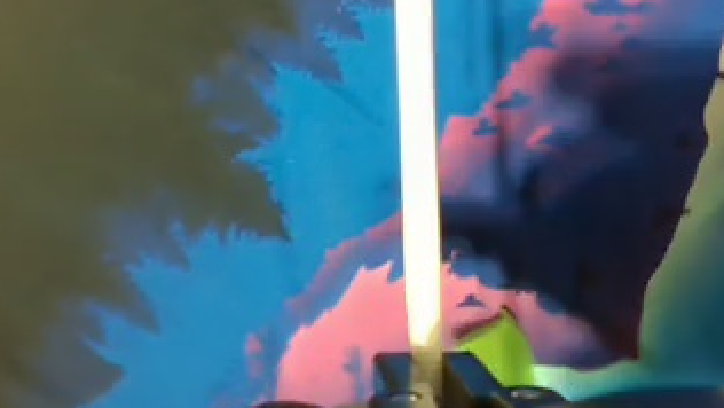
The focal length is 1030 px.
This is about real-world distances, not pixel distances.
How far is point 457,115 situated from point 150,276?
7.23 inches

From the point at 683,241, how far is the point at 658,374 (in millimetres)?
72

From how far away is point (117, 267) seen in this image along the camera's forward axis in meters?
0.550

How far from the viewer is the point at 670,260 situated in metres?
0.557

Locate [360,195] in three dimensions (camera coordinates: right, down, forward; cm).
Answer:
(-0.1, -0.4, 54.5)

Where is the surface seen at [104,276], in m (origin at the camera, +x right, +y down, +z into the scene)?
(-0.139, 0.039, 0.551)

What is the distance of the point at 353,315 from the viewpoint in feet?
1.828

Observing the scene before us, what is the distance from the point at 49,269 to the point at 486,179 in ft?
0.781

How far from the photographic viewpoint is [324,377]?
56.3 centimetres

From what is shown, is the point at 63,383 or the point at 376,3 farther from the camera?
the point at 63,383

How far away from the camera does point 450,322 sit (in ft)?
1.837

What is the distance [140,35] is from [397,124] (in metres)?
0.141

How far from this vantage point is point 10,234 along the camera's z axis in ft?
1.789

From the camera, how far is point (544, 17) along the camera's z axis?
531 millimetres

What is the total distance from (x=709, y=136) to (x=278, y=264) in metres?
0.229

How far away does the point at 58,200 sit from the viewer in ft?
1.779

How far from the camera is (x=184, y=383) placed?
0.564m

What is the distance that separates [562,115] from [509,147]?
0.031 m

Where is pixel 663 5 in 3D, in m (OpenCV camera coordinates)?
(0.149, -0.099, 0.532)
